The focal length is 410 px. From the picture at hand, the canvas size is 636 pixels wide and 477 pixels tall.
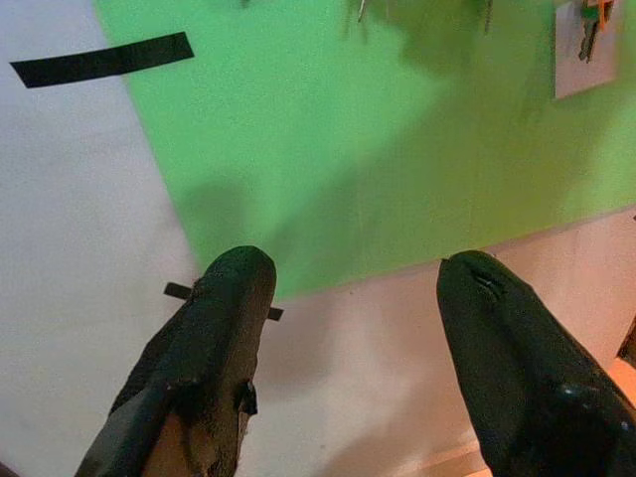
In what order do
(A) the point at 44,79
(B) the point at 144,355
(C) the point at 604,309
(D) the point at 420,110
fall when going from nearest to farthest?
(B) the point at 144,355 → (A) the point at 44,79 → (D) the point at 420,110 → (C) the point at 604,309

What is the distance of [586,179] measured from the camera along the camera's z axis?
45.4cm

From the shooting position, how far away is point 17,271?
33.3 cm

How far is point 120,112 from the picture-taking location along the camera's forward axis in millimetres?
289

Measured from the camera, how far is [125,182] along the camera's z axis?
0.316m

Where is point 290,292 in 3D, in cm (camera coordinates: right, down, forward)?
(-3.1, 5.5, 42.1)

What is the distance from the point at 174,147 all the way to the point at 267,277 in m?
0.248

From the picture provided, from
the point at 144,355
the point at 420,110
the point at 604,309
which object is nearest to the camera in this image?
the point at 144,355

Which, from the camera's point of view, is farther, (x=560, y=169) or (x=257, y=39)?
(x=560, y=169)

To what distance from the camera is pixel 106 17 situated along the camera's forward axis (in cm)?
25.6

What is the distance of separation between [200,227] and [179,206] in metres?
0.026

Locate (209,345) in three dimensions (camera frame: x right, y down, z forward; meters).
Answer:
(-0.018, 0.017, 0.064)

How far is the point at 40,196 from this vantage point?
0.305m

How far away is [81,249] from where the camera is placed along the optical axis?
33.8cm

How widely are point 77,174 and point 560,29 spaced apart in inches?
16.00

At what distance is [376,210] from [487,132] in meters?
0.126

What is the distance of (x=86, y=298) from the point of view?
1.195 feet

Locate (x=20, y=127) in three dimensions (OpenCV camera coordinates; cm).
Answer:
(-20.5, -7.7, 27.7)

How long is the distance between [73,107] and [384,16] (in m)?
0.230

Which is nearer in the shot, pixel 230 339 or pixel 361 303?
pixel 230 339

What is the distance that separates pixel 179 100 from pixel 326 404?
43.3 centimetres

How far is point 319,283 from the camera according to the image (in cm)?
42.5
